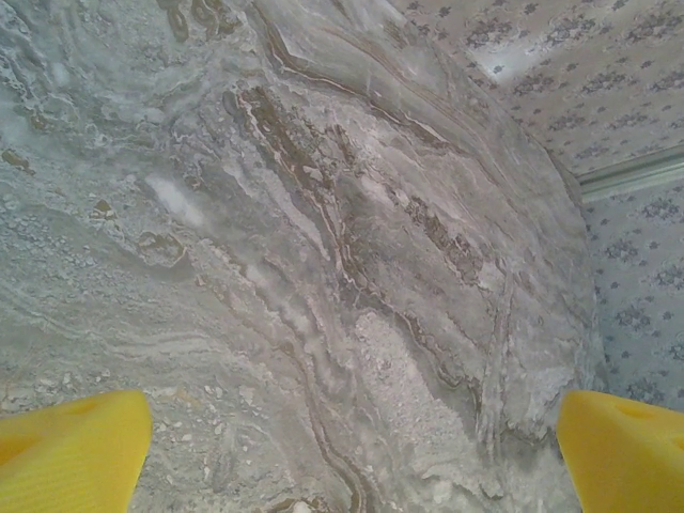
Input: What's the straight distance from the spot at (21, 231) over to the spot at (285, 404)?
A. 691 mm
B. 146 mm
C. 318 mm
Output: B.
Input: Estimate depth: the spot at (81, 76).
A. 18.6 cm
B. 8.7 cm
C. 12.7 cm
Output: A.
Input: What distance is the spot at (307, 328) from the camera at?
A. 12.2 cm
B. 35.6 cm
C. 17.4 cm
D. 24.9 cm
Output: D.
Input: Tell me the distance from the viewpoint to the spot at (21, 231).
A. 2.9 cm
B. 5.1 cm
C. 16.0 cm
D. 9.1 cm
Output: C.
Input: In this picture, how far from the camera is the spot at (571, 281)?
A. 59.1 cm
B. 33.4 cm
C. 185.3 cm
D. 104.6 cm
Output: A.
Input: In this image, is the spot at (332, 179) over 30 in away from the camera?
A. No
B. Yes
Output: A.
